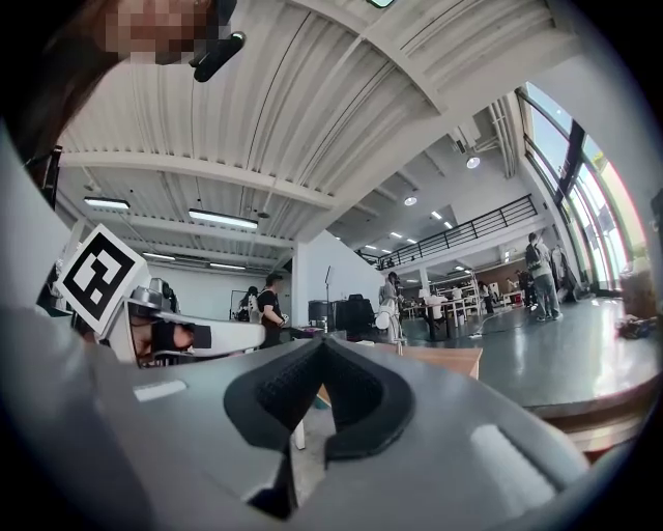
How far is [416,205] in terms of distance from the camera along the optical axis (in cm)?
678.1

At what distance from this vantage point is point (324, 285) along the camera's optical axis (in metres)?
4.308

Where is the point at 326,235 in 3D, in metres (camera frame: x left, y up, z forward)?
(0.057, 0.847, 4.914)

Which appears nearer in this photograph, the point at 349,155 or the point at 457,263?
the point at 349,155

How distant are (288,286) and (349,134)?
4811 millimetres

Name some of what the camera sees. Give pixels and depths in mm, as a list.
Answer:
- table (445, 360): 771 mm
- lamp (385, 320): 539 mm

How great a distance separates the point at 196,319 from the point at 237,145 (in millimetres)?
2216

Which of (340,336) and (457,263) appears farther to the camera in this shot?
(457,263)

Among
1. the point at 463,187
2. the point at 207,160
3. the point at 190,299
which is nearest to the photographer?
the point at 207,160

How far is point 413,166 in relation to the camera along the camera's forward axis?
5.448 m

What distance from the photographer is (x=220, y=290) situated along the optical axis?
4.563 m

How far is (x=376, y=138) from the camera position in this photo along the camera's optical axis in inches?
59.34

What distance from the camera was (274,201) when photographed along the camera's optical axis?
257.5cm

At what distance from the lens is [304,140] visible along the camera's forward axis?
1.537 metres

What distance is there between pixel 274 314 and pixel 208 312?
12.778 ft

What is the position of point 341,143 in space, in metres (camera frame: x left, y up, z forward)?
(-0.152, 1.416, 1.600)

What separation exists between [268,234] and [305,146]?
2.524 metres

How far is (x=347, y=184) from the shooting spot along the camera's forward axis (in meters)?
2.183
